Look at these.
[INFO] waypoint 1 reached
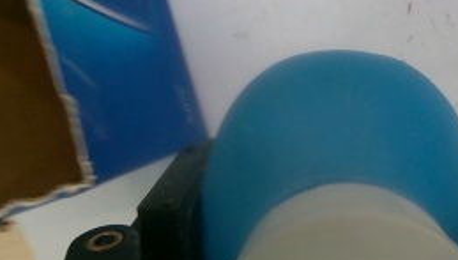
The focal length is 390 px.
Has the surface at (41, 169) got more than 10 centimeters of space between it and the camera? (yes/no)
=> yes
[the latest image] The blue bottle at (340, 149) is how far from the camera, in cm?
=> The camera is 7.2 centimeters from the blue bottle at (340, 149).
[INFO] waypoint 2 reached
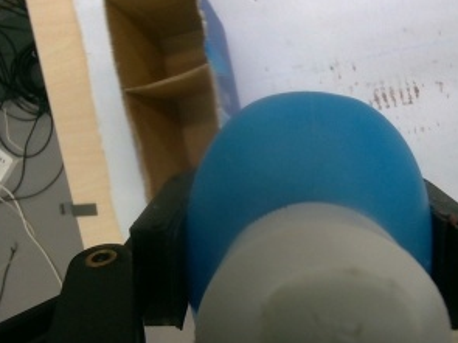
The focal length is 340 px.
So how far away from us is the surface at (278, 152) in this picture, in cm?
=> I'd say 7.6 centimeters.
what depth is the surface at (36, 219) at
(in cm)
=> Estimated at 140.8 centimeters.
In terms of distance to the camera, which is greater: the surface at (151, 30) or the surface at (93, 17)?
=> It would be the surface at (93, 17).
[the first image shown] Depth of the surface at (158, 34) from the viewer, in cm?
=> Somewhere near 31.4 centimeters.
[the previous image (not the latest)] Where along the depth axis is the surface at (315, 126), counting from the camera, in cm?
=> Roughly 7.5 centimeters.
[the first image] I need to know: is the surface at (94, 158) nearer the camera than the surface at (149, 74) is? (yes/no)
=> yes
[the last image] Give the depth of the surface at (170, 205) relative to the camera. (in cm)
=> Close to 8.7 centimeters.
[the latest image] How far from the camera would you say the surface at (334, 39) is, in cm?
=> The surface at (334, 39) sits about 47.0 centimeters away.
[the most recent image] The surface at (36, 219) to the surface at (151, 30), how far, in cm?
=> approx 121.0 centimeters
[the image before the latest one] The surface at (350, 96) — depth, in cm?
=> 7.7 centimeters or so.
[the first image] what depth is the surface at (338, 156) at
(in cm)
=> Depth: 7.1 centimeters.
